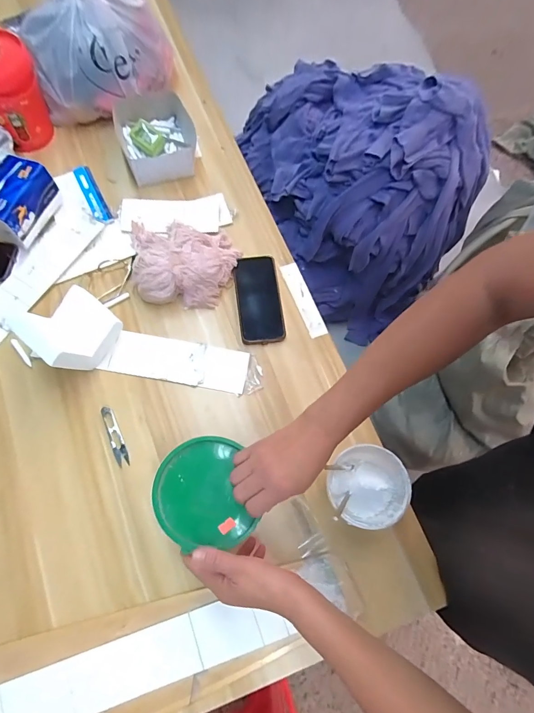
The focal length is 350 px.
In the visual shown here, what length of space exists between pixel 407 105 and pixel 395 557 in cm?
115.8

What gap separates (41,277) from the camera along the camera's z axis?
65.3 cm

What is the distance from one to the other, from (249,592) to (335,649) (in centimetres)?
9.7

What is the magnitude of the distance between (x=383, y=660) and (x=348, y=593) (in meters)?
0.190

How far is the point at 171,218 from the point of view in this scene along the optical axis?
71.1 centimetres

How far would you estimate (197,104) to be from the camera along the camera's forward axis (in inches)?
34.50

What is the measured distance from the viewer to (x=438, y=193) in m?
1.170

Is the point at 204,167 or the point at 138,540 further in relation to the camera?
the point at 204,167

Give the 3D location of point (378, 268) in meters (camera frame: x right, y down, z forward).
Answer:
(0.372, -0.272, 1.316)

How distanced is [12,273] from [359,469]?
69.8 centimetres

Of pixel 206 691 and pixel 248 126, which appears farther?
pixel 248 126

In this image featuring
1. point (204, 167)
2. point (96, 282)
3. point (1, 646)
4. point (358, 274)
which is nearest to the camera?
point (1, 646)

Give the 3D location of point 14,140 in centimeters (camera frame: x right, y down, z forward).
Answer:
(-49.7, -40.6, 73.9)

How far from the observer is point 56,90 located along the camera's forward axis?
77.0cm

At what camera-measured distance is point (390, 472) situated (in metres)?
0.492

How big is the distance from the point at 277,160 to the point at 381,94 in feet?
1.149

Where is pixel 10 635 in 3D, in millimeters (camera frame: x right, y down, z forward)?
(-361, 393, 404)

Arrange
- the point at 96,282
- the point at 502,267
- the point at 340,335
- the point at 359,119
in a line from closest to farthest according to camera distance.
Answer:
the point at 502,267 < the point at 96,282 < the point at 359,119 < the point at 340,335

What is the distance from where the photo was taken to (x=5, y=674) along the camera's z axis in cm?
37.8

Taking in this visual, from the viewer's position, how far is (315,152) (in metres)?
1.297

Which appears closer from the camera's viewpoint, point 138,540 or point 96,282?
point 138,540

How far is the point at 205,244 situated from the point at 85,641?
648 mm

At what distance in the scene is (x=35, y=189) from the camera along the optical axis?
655 millimetres
